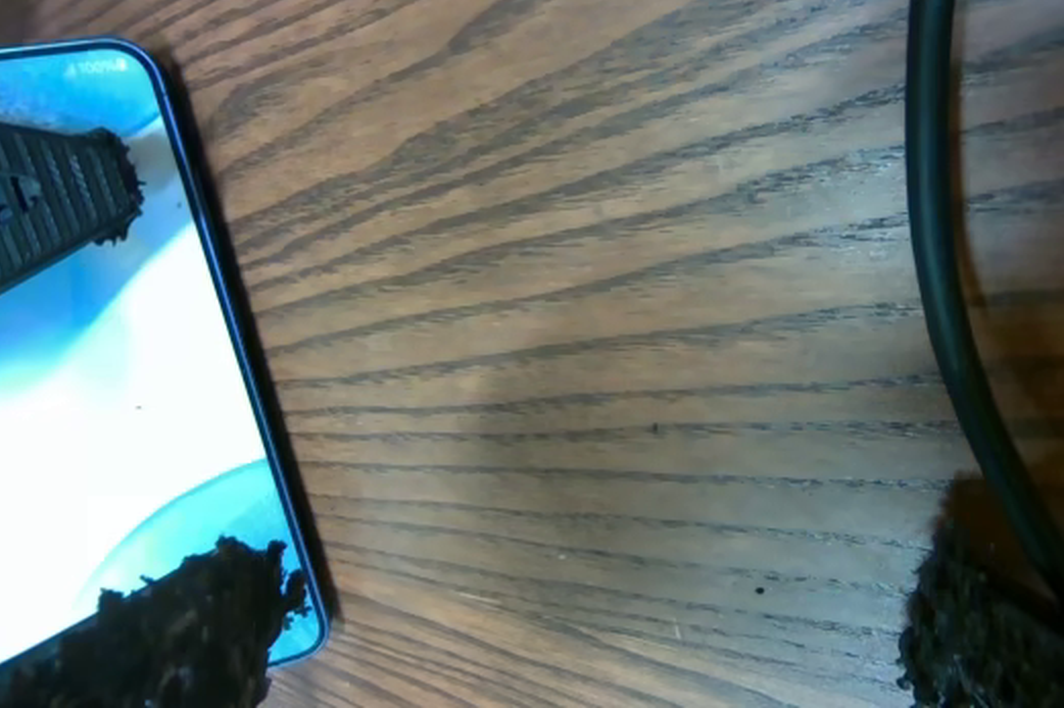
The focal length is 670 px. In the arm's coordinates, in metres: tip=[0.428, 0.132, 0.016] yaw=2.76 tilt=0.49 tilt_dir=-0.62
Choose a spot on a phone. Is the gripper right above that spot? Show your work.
Phone: at (123, 464)
Going straight down, the gripper lands at: (671, 495)
Error right in the image ~ -0.145 m
Error up in the image ~ -0.023 m (measured parallel to the ground, though from here the point appears above the landing spot)
Image right, in the arm's axes = (cos(yaw), sin(yaw)) = (cos(2.76), sin(2.76)) = (-0.928, 0.372)
Image up, in the arm's axes = (-sin(yaw), cos(yaw)) = (-0.372, -0.928)
Move = error right * image right + error up * image up = -0.145 * (-0.928, 0.372) + (-0.023) * (-0.372, -0.928) = (0.143, -0.033) m
New position = tip + move = (0.428, 0.132) + (0.143, -0.033) = (0.571, 0.099) m
Length of the move = sqrt(0.143**2 + (-0.033)**2) = 0.147 m
Lined up (within 0.02 m)? 0.147 >= 0.02, so no
